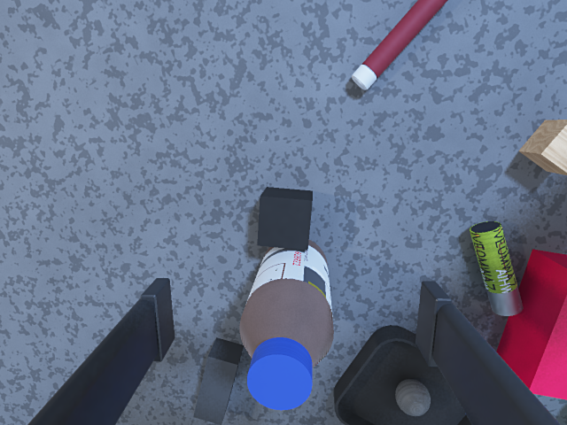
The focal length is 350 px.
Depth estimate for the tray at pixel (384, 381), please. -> 30.6 centimeters.
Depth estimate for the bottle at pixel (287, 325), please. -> 17.7 centimeters.
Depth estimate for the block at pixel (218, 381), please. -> 29.2 centimeters.
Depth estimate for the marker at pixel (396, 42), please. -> 22.9 centimeters.
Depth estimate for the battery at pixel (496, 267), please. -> 25.5 centimeters.
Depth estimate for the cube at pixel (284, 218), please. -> 24.3 centimeters.
